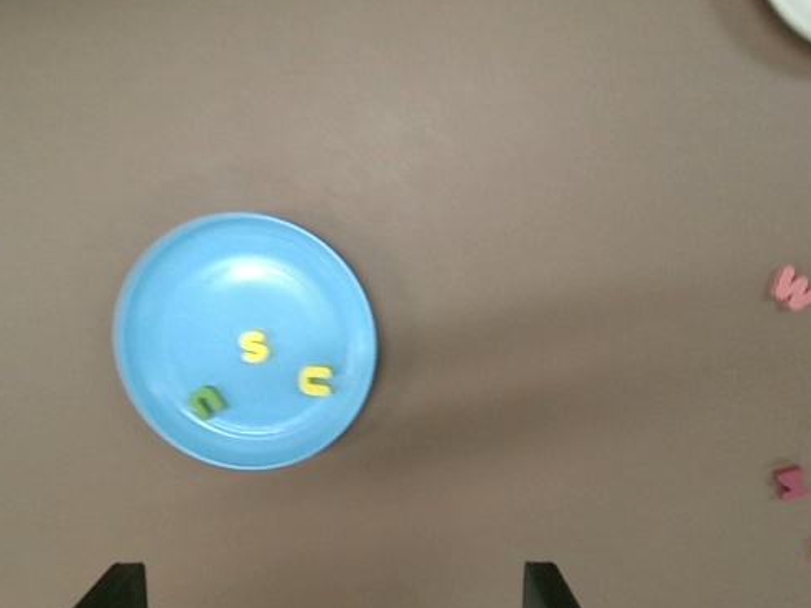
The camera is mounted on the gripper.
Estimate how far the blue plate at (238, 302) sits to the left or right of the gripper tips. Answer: Should be 9.8 centimetres to the left.
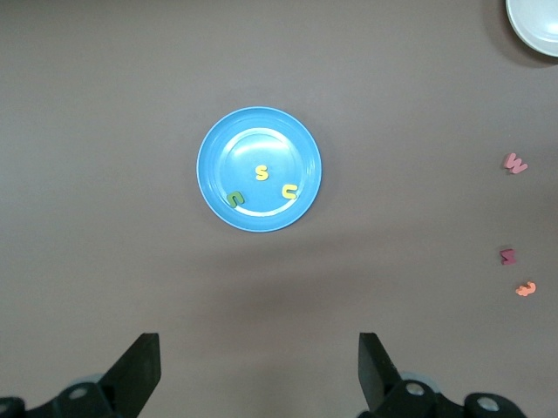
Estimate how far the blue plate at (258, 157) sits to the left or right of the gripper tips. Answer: Should be 2.8 centimetres to the left.
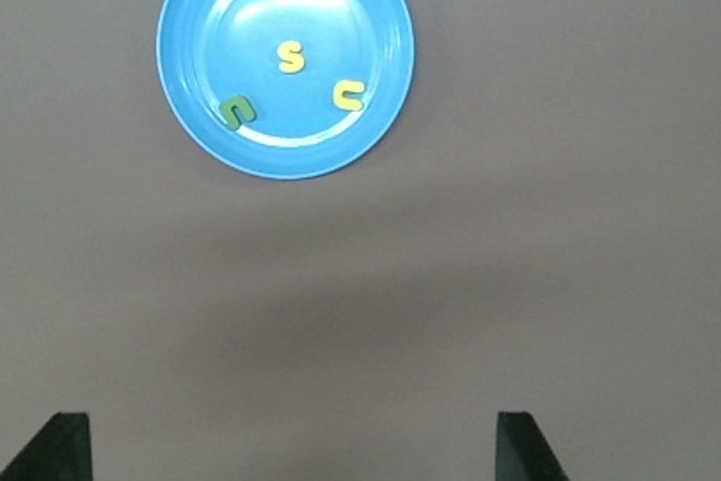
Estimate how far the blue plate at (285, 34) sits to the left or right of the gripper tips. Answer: Should be 3.3 centimetres to the left.
